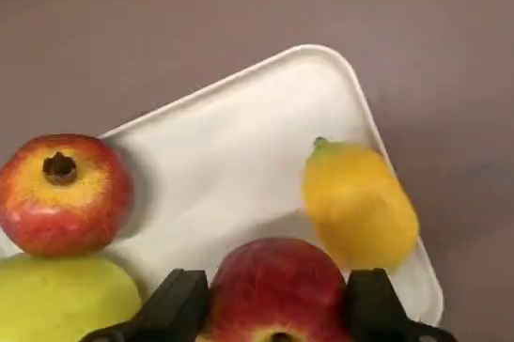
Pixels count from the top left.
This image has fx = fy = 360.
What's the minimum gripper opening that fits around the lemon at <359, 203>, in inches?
Just about 2.2 in.

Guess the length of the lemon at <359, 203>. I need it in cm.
Estimated 9.0 cm.

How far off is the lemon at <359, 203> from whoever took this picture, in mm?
196 mm from the camera.

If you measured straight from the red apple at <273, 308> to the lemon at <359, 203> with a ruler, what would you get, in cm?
~8.8 cm

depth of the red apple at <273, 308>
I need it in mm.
Close to 123 mm.

